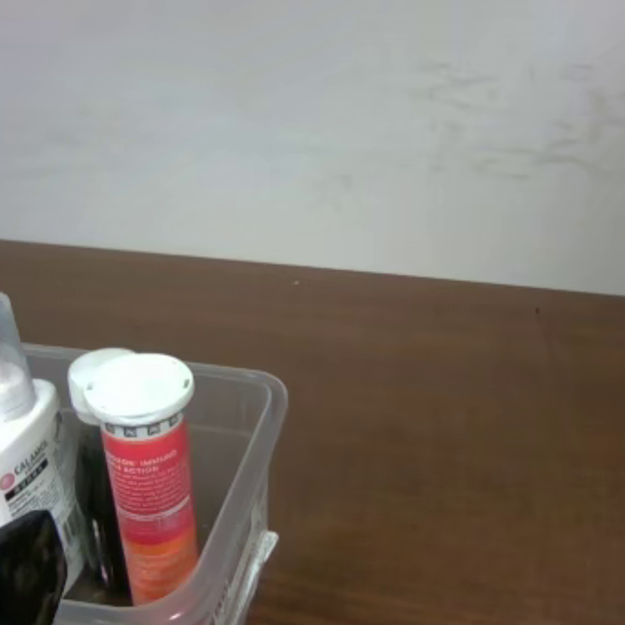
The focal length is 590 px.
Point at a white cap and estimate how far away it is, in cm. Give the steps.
Position in the image: (141, 389)
Opposite edges: (86, 389), (192, 389)
Size in pixels = 192 - 86 = 106 px
Physical size ≈ 3.3 cm
Depth = focal length * physical size / size in pixels = 590 * 3.3 / 106 = 18.4 cm
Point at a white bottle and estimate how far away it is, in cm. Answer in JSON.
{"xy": [8, 456], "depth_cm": 22.8}
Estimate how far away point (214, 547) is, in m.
0.193
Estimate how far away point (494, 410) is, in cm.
42.3
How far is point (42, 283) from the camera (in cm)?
58.2
